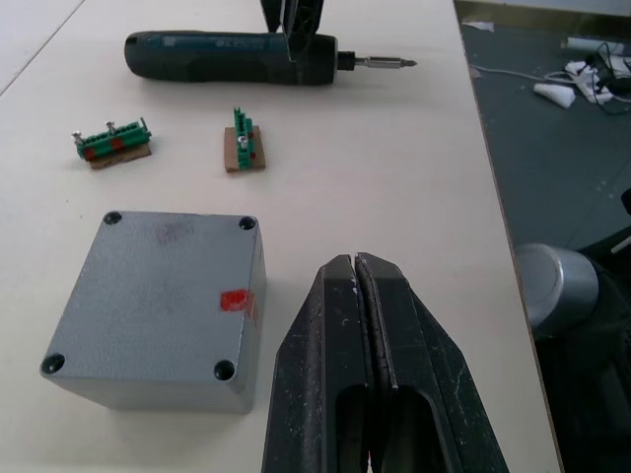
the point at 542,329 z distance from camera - 35 cm
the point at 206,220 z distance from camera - 17 cm
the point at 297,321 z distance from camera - 7 cm
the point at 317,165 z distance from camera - 28 cm
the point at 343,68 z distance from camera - 32 cm
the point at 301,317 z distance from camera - 7 cm
